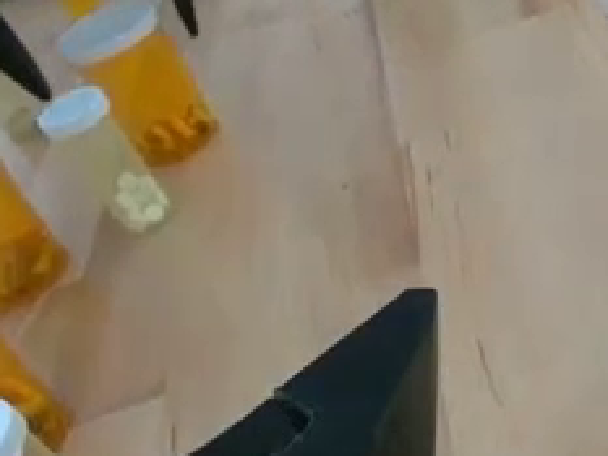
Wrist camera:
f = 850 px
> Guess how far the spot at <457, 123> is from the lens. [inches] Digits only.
13.4
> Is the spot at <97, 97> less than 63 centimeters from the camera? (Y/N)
Y
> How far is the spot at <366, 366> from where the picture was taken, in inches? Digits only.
3.2
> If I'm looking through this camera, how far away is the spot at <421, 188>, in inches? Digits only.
12.7
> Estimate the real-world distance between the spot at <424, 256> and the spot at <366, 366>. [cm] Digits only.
21.3
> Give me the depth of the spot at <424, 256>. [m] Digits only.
0.292
